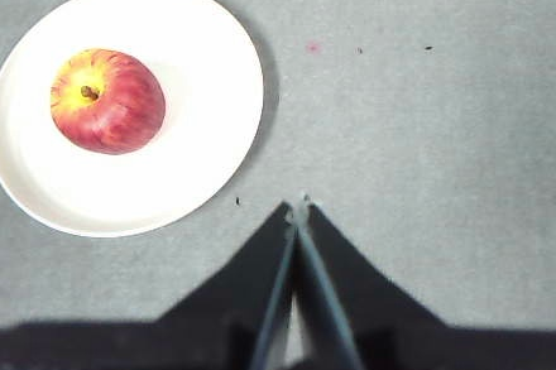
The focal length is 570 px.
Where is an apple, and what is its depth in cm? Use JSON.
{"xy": [109, 106], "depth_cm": 36.9}
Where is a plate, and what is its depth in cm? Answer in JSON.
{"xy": [86, 193], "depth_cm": 41.2}
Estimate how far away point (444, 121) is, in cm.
41.6
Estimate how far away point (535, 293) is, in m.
0.366
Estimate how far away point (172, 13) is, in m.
0.459
